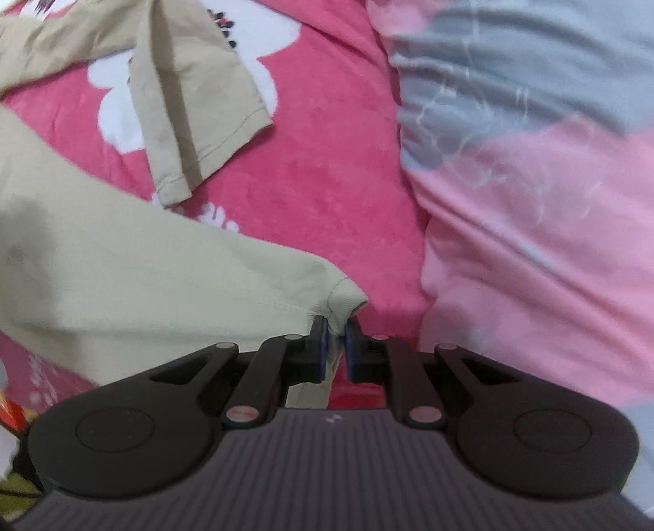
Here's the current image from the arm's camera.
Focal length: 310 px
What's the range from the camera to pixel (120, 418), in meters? About 0.050 m.
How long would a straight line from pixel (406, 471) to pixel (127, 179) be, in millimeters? About 301 mm.
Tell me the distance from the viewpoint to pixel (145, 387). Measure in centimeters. About 6.2 cm.
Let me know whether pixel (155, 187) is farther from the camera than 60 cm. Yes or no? No.
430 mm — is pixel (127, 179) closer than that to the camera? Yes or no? Yes.
